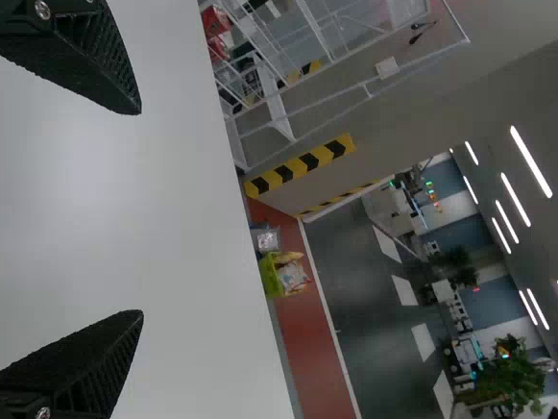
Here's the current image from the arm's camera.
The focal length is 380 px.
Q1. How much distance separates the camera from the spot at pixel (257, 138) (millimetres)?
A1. 2627

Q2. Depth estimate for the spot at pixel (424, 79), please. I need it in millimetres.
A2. 2173

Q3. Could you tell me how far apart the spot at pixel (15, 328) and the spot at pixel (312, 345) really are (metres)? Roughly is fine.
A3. 2.53

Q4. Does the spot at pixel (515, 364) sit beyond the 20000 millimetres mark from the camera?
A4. nope

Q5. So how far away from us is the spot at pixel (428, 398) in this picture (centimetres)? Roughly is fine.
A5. 519

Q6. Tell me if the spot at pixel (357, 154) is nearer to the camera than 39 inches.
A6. nope

